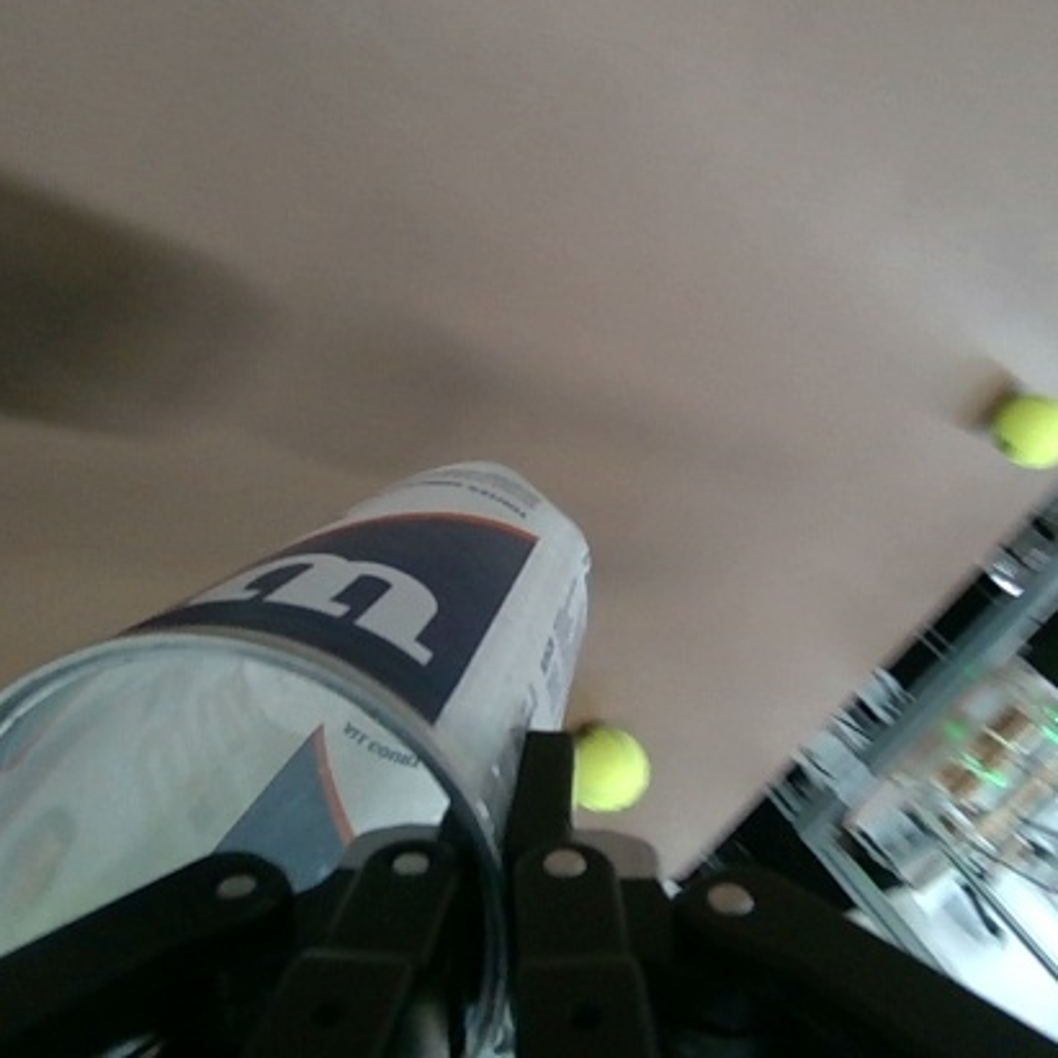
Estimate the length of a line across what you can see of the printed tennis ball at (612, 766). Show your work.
True size ≈ 6.8 cm
Edges: (612, 727), (612, 812)
Apparent size = 812 − 727 = 85 px
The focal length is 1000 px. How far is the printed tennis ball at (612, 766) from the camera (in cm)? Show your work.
Distance from the camera = focal length × true size ÷ apparent size = 1000 × 6.8 ÷ 85 = 80.0 cm
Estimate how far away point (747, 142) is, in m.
0.467
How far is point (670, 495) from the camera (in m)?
0.650
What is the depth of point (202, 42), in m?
0.292
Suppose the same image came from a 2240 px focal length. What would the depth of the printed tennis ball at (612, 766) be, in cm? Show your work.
Distance from the camera = focal length × true size ÷ apparent size = 2240 × 6.8 ÷ 85 = 179.2 cm
